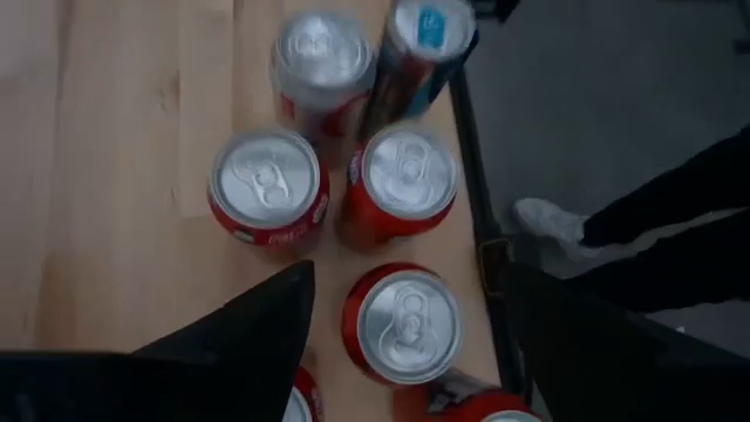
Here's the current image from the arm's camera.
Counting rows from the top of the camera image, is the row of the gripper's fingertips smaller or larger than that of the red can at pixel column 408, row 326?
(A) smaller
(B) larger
(A) smaller
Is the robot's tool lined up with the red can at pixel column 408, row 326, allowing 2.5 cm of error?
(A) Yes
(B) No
(B) No
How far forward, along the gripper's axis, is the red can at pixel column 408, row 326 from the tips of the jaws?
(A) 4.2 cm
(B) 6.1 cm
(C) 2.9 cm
(B) 6.1 cm
